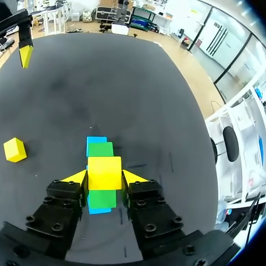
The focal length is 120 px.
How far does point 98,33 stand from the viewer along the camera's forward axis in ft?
1.15

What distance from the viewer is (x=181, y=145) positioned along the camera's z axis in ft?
0.82

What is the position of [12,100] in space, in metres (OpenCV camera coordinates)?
(-0.268, -0.075, 0.151)

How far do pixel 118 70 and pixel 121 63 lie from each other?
0.139 feet

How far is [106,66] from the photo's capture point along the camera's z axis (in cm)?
26.9

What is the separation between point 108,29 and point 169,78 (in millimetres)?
2742

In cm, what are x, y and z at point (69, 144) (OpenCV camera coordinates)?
(-10.4, 2.0, 17.3)

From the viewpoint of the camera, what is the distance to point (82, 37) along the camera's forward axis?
31.0 cm

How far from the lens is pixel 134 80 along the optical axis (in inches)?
10.93

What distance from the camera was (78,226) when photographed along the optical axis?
127 millimetres

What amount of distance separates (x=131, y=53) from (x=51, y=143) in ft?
1.20

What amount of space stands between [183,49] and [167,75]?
12.899 ft

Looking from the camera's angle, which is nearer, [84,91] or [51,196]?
[51,196]

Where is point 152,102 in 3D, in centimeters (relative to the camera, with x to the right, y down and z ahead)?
(4.8, -7.1, 26.7)

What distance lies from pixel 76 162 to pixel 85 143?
0.04 m

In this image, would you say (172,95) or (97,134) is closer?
(97,134)

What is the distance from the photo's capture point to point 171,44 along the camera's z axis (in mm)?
2671

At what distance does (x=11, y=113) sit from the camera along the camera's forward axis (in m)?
0.14

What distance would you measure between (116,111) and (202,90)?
244.6cm

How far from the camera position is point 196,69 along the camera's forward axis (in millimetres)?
2372

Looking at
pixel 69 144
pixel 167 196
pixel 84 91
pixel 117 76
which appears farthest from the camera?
pixel 117 76

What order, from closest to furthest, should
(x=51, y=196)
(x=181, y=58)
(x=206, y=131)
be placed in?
1. (x=51, y=196)
2. (x=206, y=131)
3. (x=181, y=58)

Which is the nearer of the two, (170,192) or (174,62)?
(170,192)
